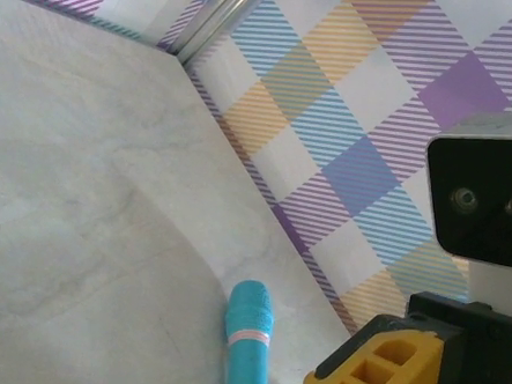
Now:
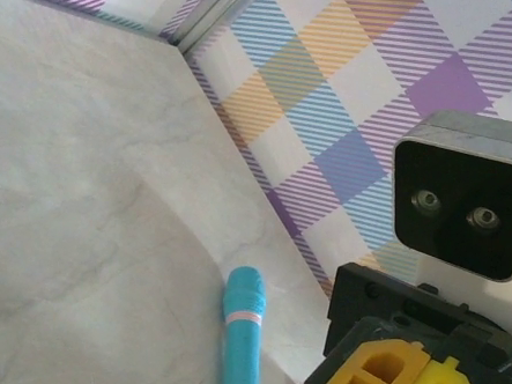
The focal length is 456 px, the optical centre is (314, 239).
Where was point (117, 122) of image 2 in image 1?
[108, 124]
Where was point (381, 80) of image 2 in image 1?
[392, 84]
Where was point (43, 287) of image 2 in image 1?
[12, 299]
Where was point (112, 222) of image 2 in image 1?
[99, 229]
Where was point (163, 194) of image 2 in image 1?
[158, 202]
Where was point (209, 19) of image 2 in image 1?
[209, 27]
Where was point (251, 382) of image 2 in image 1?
out of view
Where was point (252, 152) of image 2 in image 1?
[255, 165]
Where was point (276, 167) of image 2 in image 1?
[281, 180]
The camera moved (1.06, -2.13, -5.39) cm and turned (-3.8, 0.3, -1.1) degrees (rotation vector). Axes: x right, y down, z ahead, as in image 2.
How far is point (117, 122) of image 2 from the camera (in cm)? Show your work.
In image 1: (108, 124)
Lens distortion: small
Corrected for the turn = (108, 124) rotated by (3.8, -0.3, 1.1) degrees = (104, 87)
Parallax in y = 87 - 122 = -35 px
Pixels from centre = 87 - 239 = -152 px
Depth = (focal length * move down - pixels from centre * move ahead) / parallax = (456 * (-2.13) - (-152) * (-5.39)) / (-35) = (-971.28 - 819.28) / (-35) = -1790.56 / (-35) = 51.2 cm
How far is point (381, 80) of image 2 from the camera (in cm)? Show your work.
In image 1: (392, 84)
Lens distortion: small
Corrected for the turn = (392, 84) rotated by (3.8, -0.3, 1.1) degrees = (395, 51)
Parallax in y = 51 - 80 = -29 px
Pixels from centre = 51 - 239 = -188 px
Depth = (focal length * move down - pixels from centre * move ahead) / parallax = (456 * (-2.13) - (-188) * (-5.39)) / (-29) = (-971.28 - 1013.32) / (-29) = -1984.6 / (-29) = 68.4 cm
